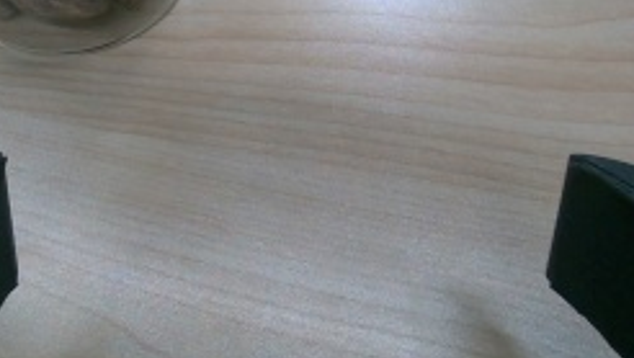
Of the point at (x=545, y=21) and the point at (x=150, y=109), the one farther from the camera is the point at (x=545, y=21).
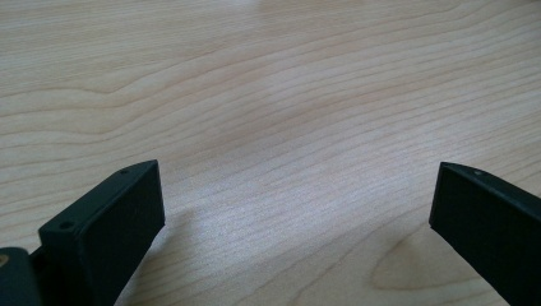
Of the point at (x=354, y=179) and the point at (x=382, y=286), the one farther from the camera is the point at (x=354, y=179).
